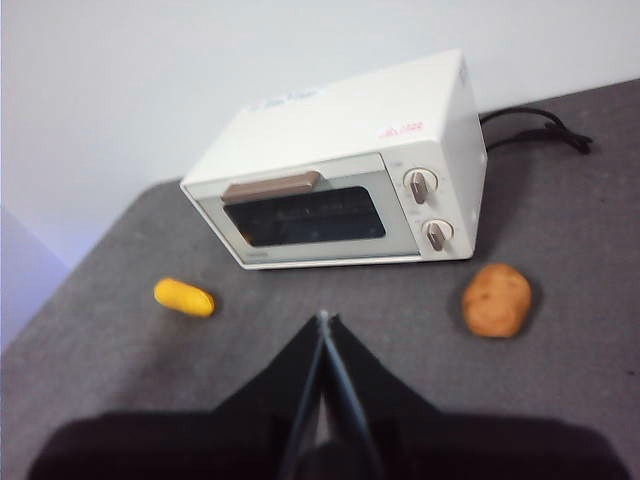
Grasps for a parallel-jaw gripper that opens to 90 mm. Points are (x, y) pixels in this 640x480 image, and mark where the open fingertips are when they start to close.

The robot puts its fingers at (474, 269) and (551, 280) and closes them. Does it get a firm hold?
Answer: No

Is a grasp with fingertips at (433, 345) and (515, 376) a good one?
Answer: No

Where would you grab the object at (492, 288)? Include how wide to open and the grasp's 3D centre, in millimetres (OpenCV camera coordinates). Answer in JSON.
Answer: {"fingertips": [[459, 294], [541, 315]], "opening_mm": 89, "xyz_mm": [186, 72, 494]}

